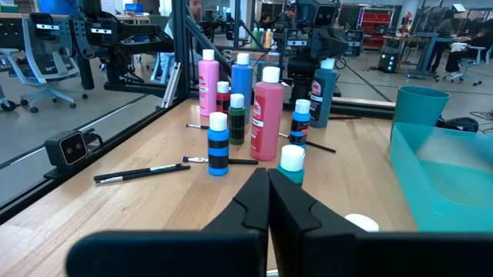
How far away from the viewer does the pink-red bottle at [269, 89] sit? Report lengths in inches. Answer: Approx. 16 in
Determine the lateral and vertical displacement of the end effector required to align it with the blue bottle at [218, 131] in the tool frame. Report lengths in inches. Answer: Left: 2 in and down: 3 in
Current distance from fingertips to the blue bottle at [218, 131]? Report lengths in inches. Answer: Approx. 11 in
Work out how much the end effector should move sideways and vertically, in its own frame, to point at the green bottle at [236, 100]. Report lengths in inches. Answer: Left: 1 in and down: 2 in
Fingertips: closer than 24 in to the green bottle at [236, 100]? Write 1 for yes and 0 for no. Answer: 1
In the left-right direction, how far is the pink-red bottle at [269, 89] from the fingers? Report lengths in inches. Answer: Right: 1 in
